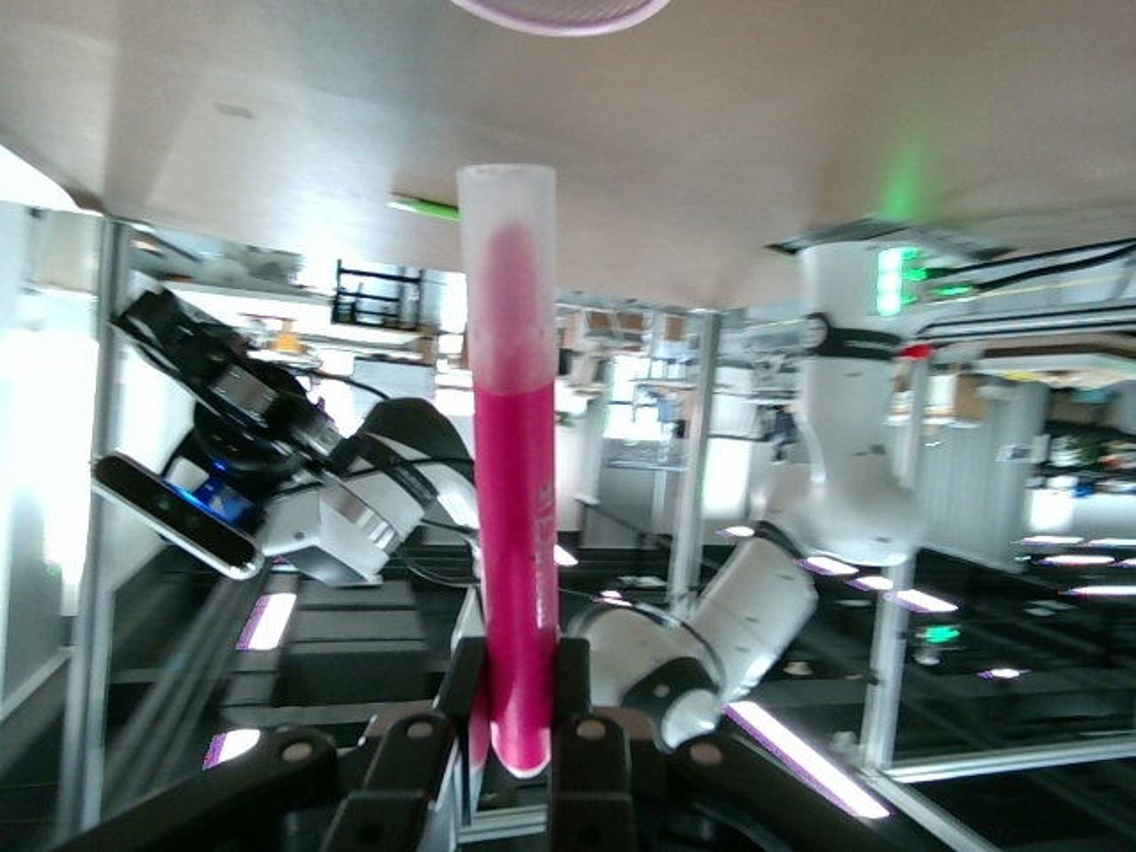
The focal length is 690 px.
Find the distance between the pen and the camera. 12.2 cm
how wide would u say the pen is 1.5 cm
